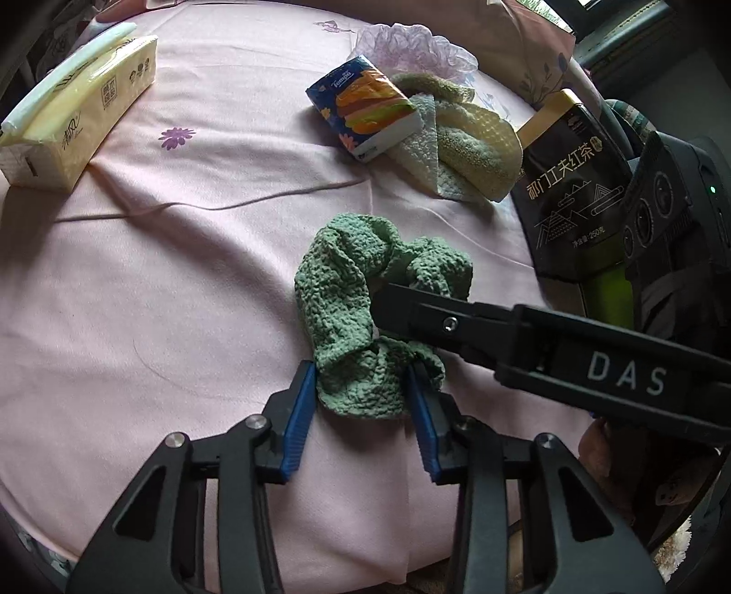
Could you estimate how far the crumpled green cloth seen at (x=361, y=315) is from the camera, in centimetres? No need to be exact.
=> About 12 cm
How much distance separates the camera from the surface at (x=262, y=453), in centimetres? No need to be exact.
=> About 7 cm
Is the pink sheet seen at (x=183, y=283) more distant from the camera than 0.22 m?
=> No
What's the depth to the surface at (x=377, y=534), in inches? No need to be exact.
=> About 4 in
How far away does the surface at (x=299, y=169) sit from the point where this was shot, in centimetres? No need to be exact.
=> About 15 cm
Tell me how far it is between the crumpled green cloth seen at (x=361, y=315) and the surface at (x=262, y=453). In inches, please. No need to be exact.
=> About 3 in
